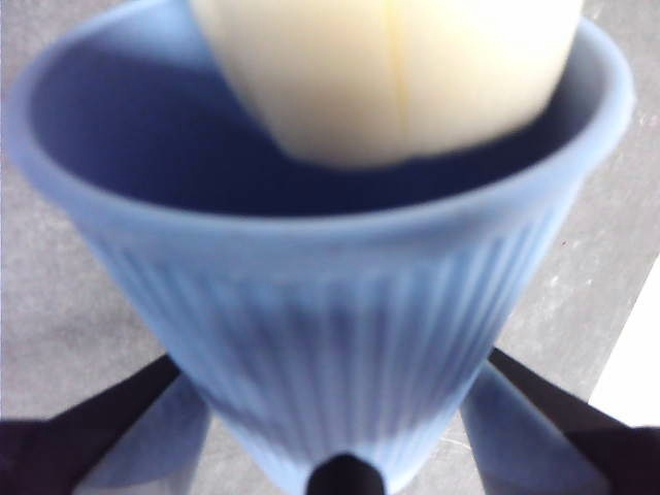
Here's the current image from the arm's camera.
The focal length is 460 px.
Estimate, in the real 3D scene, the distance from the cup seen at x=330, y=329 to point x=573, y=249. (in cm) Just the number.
44.4

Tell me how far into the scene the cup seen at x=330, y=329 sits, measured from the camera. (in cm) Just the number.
5.9

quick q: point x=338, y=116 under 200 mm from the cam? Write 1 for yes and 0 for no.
1

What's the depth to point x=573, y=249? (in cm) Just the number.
44.2

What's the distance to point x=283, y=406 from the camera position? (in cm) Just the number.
7.6

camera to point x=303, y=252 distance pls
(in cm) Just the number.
4.9

